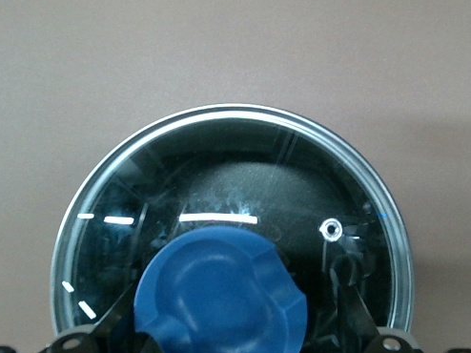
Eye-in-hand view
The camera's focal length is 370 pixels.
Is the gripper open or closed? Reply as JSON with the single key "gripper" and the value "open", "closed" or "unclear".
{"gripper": "unclear"}
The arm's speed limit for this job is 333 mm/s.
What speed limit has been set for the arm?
The arm's speed limit is set to 333 mm/s.
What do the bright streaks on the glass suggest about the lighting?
Overhead lights reflecting off it
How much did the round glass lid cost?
The photo can't show what the lid cost, so I can't tell.
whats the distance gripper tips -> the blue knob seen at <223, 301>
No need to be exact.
Approximately 3 cm.
